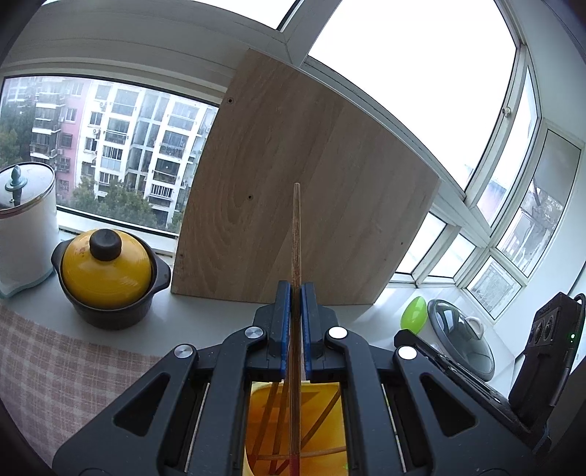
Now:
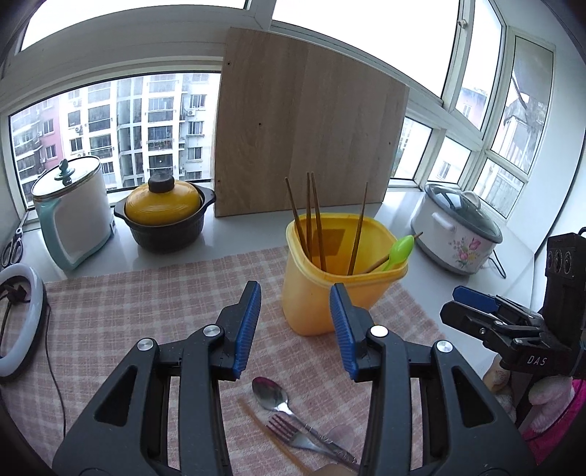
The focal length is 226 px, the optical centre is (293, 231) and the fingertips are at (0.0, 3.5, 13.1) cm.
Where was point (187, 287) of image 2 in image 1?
[115, 383]
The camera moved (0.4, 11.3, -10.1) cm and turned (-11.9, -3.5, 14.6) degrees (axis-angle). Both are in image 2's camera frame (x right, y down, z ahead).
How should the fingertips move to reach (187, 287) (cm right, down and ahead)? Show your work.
Same point in image 1: (115, 383)
Lens distortion: too large to triangulate
Estimated depth ≈ 32.0 cm
Right of the camera ≈ -16.7 cm
Down from the camera ≈ 8.8 cm
Offset = (right, down, depth) - fingertips = (-16.7, 8.8, 32.0) - (0.0, 3.5, 13.1) = (-16.7, 5.3, 18.9) cm
Between the fingers? no
